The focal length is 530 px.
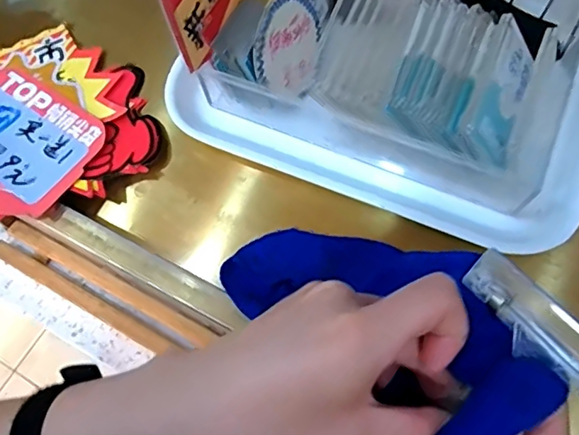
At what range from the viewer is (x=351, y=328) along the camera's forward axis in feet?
0.637

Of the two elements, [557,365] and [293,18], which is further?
[293,18]

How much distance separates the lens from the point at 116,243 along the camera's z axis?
1.163 ft

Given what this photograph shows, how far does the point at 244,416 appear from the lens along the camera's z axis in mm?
204

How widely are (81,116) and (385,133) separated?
0.223 metres

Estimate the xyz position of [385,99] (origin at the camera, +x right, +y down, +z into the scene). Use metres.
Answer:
(0.058, -0.071, 0.319)

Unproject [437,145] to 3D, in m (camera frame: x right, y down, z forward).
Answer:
(0.090, -0.044, 0.321)

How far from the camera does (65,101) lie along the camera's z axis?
0.396m

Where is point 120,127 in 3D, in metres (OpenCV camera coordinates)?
(-0.125, -0.067, 0.389)

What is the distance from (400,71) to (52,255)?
23.22 inches

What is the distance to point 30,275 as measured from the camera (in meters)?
0.724

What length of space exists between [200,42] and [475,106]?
176mm

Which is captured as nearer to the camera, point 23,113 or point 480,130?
point 480,130

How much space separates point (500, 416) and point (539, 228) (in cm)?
17.6

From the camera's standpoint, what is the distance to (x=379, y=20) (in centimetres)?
34.0

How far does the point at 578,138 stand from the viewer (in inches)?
14.45

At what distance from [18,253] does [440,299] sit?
69.0 cm

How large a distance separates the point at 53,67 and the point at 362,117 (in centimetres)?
25.5

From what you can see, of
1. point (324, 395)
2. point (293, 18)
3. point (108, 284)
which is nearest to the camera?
point (324, 395)

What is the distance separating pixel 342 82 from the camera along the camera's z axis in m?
0.328

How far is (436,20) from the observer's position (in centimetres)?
33.7

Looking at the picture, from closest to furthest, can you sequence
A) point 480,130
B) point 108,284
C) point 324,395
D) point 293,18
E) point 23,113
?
point 324,395 < point 480,130 < point 293,18 < point 23,113 < point 108,284

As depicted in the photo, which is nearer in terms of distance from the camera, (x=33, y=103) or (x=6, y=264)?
(x=33, y=103)
